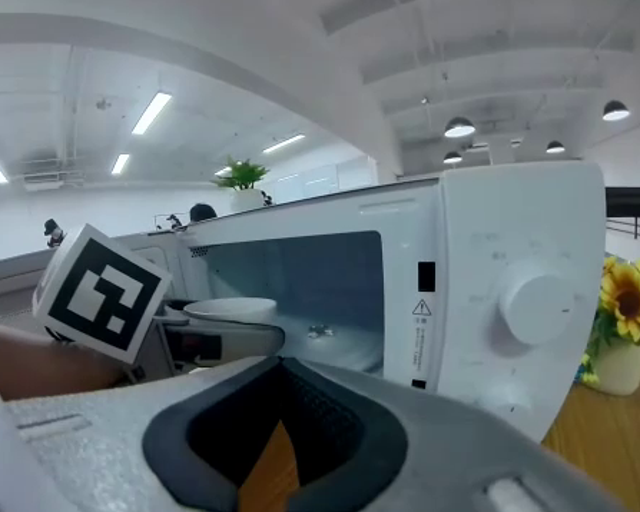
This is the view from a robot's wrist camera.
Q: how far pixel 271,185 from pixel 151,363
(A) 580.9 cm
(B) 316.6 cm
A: A
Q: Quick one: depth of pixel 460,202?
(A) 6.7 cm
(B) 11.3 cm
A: B
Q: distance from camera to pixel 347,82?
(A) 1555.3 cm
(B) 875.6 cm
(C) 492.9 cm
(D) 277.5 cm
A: D
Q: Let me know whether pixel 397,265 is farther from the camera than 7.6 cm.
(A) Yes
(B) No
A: A
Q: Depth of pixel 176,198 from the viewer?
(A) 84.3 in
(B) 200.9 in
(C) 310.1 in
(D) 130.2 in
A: B
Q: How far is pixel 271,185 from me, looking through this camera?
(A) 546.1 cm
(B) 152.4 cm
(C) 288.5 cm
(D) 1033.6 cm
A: A
